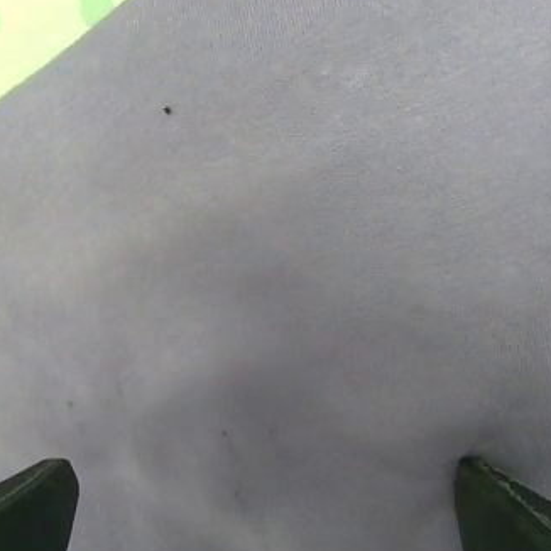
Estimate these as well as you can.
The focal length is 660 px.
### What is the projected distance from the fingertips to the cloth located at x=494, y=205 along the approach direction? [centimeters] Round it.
3 cm

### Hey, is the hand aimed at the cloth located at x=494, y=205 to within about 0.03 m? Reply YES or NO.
NO

